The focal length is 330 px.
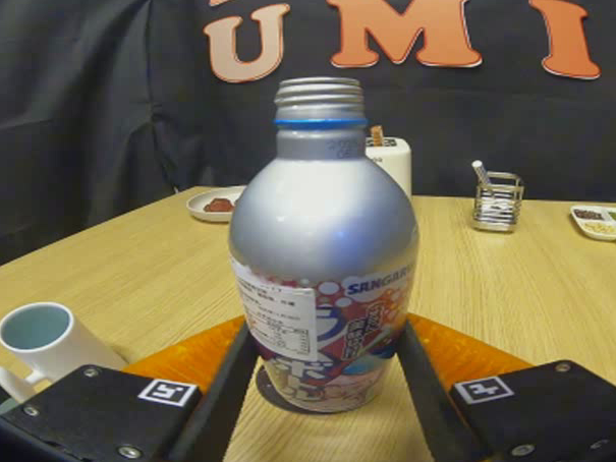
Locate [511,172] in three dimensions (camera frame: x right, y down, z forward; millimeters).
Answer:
(506, -154, 688)

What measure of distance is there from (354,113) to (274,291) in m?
0.069

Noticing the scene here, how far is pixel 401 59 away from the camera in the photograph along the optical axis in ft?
2.247

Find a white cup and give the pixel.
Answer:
[49,339]

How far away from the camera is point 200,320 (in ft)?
1.115

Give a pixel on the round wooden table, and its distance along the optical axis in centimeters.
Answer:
(573, 302), 27.1 centimeters

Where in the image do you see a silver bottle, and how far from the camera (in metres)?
(324, 232), 0.094 metres

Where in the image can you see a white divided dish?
[612, 221]

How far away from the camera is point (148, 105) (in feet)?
3.268

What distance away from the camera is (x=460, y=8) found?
0.553m

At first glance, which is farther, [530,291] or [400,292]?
[530,291]

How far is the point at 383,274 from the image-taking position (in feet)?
0.327

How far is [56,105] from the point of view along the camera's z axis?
0.753 meters

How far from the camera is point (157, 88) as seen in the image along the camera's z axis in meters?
0.966

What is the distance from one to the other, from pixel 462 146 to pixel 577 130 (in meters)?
0.322

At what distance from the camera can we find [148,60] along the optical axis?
37.05 inches

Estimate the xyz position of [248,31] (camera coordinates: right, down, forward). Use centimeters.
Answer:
(-19.0, -69.7, 81.5)

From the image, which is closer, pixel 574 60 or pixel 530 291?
pixel 530 291

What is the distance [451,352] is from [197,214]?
645 mm

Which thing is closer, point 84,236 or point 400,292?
point 400,292

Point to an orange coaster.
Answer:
(470,354)

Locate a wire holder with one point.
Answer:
[498,201]

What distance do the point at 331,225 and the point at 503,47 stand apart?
81.6cm
